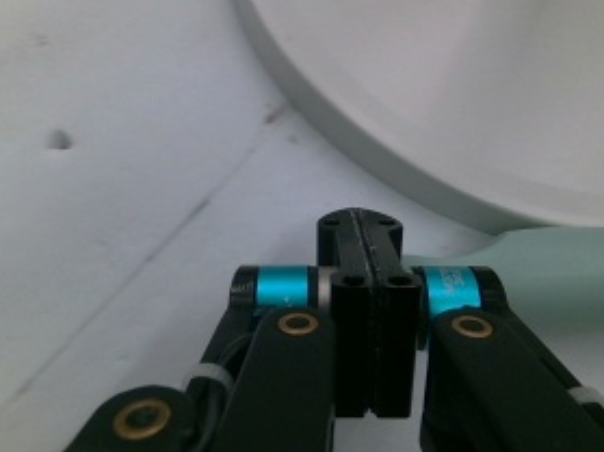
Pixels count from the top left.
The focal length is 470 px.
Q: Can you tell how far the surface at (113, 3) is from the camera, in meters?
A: around 0.140 meters
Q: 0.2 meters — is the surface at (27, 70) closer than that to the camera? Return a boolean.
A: true
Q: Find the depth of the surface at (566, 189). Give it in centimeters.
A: around 12.4 centimeters
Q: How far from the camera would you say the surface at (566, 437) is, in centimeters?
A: around 4.8 centimeters
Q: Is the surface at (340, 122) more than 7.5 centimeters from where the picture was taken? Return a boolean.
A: true
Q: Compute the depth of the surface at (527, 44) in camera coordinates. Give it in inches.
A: around 5.7 inches
